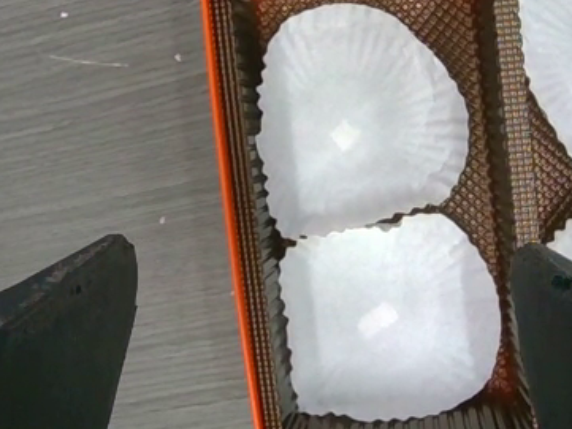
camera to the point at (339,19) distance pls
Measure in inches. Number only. 10.9
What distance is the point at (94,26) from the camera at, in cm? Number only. 30.7
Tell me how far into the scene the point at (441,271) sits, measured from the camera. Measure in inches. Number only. 11.4
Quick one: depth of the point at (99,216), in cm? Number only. 32.0
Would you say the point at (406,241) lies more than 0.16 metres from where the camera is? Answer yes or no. Yes
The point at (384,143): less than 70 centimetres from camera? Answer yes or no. Yes
